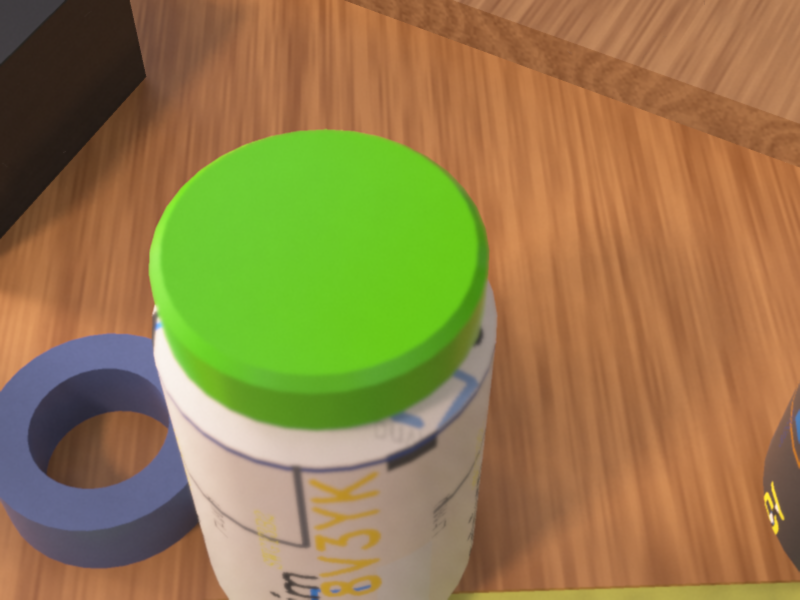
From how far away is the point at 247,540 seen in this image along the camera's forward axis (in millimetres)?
229

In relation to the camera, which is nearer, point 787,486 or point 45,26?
point 787,486

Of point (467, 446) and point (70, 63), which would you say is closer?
point (467, 446)

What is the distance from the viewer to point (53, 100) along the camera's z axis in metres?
0.338

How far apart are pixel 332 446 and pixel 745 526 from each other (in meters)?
0.130

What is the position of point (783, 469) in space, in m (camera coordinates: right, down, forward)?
(0.084, 0.037, 0.271)

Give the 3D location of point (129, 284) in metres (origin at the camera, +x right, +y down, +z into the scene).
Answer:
(-0.072, -0.004, 0.329)

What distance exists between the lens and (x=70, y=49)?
33.6cm

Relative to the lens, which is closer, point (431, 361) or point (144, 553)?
point (431, 361)

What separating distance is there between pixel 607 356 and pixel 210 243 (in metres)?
0.144

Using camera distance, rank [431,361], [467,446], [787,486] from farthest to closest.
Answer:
1. [787,486]
2. [467,446]
3. [431,361]

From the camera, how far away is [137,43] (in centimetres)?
36.6

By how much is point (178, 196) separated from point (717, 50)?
0.210 metres

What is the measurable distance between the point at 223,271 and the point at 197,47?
20.6cm

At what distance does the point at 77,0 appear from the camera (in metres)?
0.331

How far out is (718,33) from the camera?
0.368 metres

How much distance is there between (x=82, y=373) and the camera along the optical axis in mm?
290

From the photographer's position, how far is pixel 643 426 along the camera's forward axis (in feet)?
0.995

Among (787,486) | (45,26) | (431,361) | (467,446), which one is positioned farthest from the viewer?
(45,26)

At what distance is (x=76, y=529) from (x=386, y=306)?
110mm

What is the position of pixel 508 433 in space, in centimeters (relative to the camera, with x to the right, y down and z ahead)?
(2.7, 3.3, 30.2)

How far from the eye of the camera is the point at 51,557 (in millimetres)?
281

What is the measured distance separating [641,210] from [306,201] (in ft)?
0.533
